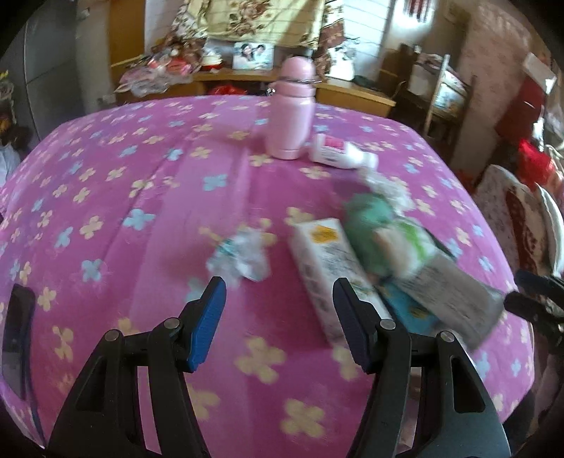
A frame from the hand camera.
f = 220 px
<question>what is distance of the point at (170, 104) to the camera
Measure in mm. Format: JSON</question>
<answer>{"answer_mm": 503}</answer>
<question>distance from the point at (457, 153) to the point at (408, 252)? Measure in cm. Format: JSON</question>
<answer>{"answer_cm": 163.6}</answer>
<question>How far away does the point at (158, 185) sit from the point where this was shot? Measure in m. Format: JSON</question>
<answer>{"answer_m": 0.274}</answer>
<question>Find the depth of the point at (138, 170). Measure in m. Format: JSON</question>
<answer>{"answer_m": 0.294}</answer>
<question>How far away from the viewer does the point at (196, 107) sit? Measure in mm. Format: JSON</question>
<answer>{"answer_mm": 485}</answer>
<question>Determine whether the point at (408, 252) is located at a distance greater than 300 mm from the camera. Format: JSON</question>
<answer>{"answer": false}</answer>
